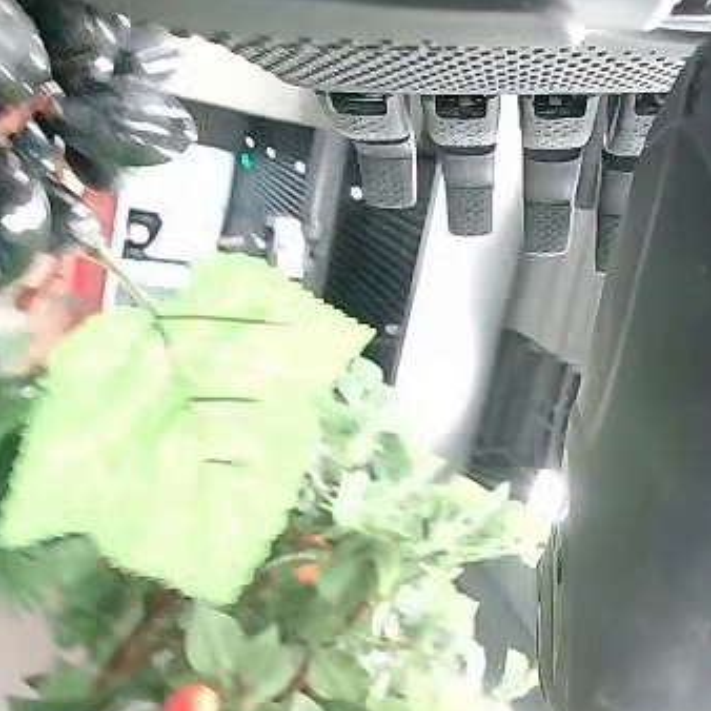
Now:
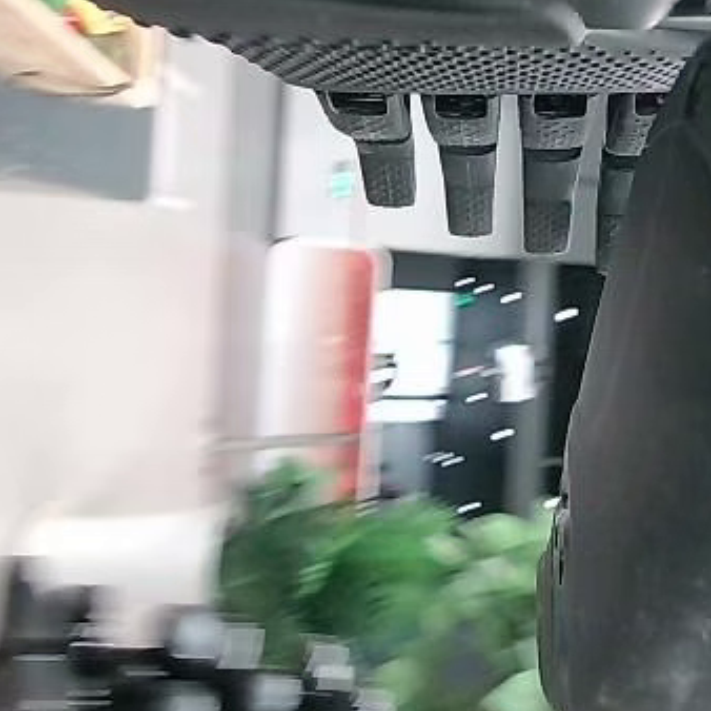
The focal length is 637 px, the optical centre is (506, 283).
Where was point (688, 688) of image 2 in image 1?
on the gripper
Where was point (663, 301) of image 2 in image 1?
on the gripper
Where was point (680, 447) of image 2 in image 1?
on the gripper
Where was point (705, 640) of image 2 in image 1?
on the gripper
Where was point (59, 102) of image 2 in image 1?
out of view
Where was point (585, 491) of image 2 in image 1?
on the gripper
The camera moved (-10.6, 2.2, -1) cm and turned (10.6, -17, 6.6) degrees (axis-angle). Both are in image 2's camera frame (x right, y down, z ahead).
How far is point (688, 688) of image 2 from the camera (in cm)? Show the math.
Same point in image 1: it moves with the camera, so can't triangulate
Depth by eye ≈ 7.4 cm
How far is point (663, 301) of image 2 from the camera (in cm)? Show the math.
Same point in image 1: it moves with the camera, so can't triangulate
Depth by eye ≈ 6.2 cm
